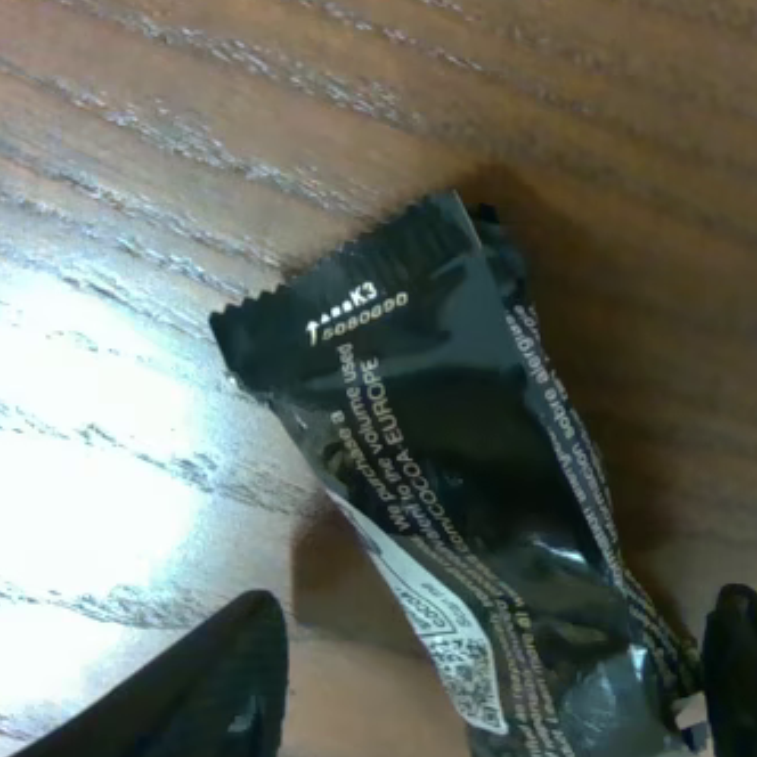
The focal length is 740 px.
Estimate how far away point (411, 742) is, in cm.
11.1
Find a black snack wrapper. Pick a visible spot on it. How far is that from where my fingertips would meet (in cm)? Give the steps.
Where the fingertips would meet: pixel (490, 644), depth ≈ 9.5 cm
Black snack wrapper: pixel (386, 352), depth ≈ 7.6 cm
Ahead = object depth - fingertip depth = 7.6 - 9.5 = -1.9 cm
Right of the fingertips ≈ -1.1 cm
Down from the fingertips ≈ -3.7 cm
Distance = √(ahead² + right² + down²) = √((-1.9)² + (-1.1)² + (-3.7)²) = 4.3 cm
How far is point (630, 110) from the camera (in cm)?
8.7
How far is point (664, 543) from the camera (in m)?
0.103
